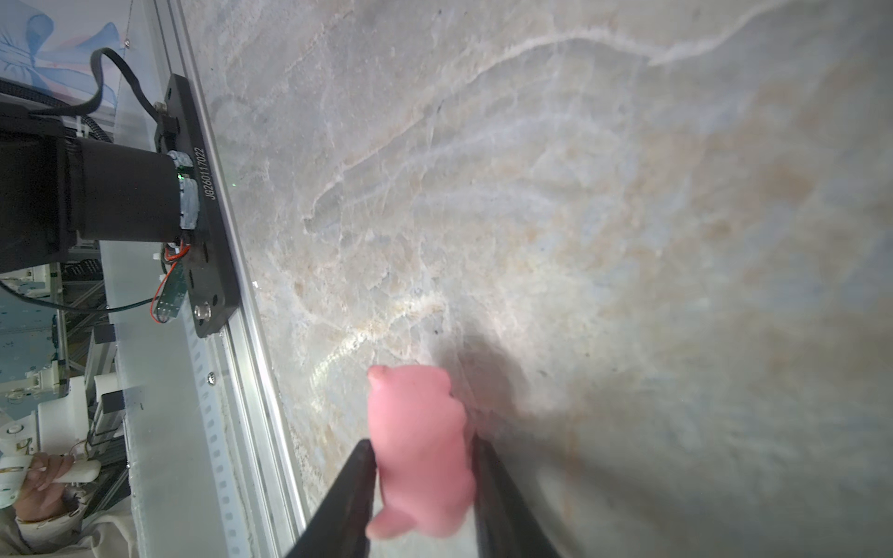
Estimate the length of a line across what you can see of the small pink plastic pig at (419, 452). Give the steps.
True size ≈ 2.5 cm
Edge pixels: (375, 452), (466, 453)
Size in the image = √((466 - 375)² + (453 - 452)²) = 91 px
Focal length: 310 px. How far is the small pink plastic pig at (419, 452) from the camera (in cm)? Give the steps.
Depth = focal length × true size / size in the image = 310 × 2.5 / 91 = 8.5 cm
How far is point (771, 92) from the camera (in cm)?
5.8
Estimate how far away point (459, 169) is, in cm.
10.1
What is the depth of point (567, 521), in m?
0.084
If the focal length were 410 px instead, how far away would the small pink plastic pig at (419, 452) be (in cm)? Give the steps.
Depth = focal length × true size / size in the image = 410 × 2.5 / 91 = 11.3 cm
